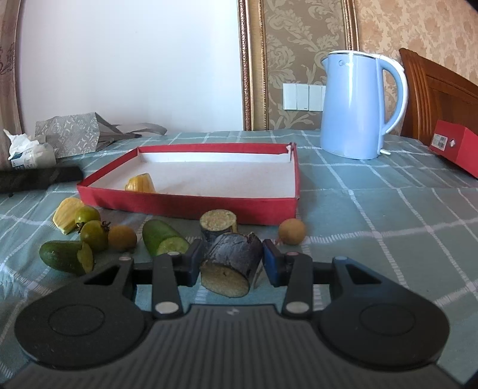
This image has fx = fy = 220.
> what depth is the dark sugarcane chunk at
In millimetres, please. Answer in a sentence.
The camera is separated from the dark sugarcane chunk by 112 millimetres.
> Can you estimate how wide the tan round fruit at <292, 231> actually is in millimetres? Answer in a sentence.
Edge to edge, the tan round fruit at <292, 231> spans 28 millimetres.
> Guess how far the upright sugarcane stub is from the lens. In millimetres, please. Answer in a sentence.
Along the camera's viewing axis, the upright sugarcane stub is 195 millimetres out.
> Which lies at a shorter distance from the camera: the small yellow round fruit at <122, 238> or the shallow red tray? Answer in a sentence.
Of the small yellow round fruit at <122, 238> and the shallow red tray, the shallower in depth is the small yellow round fruit.
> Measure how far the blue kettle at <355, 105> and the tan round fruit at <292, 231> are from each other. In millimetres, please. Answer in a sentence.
Measured point to point, the blue kettle and the tan round fruit at <292, 231> are 345 millimetres apart.
